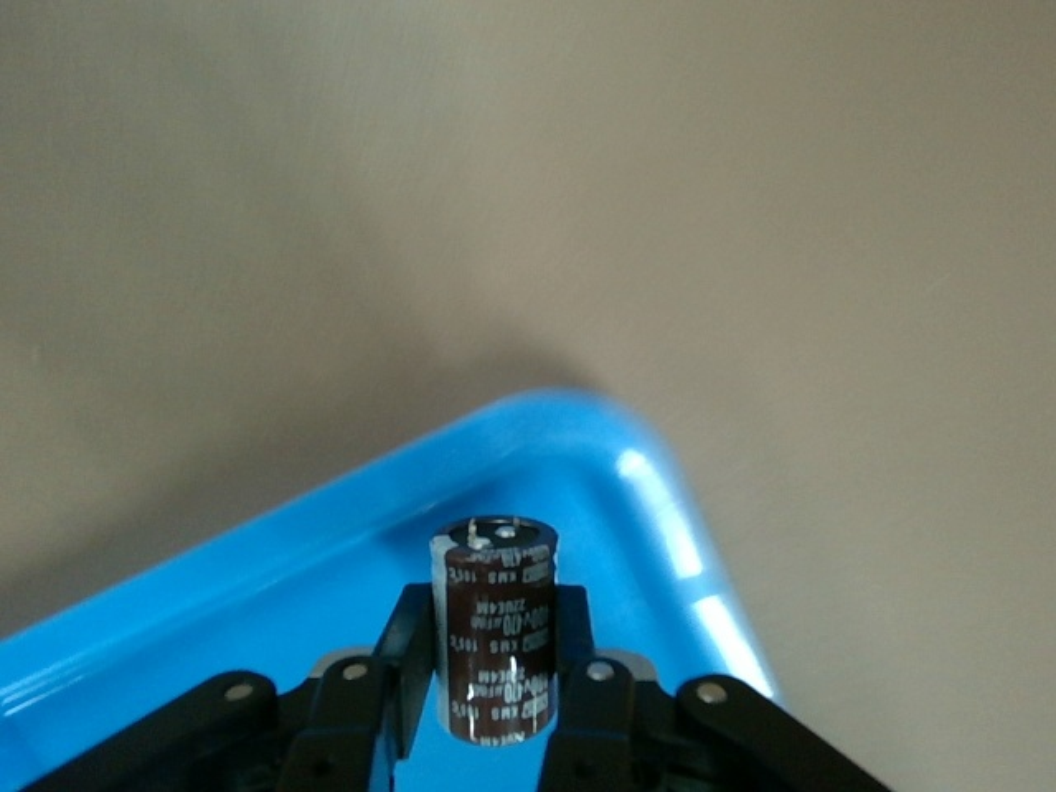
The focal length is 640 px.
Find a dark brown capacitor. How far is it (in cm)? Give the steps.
Location: (492, 626)
Edge pixels: (494, 517), (494, 746)
Span in the image = 746 - 517 = 229 px
Actual span ≈ 5.1 cm
Depth = focal length · actual span / span in the image = 640 · 5.1 / 229 = 14.3 cm
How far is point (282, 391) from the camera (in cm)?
19.0
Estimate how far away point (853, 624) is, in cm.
21.3
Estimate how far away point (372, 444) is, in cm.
19.3
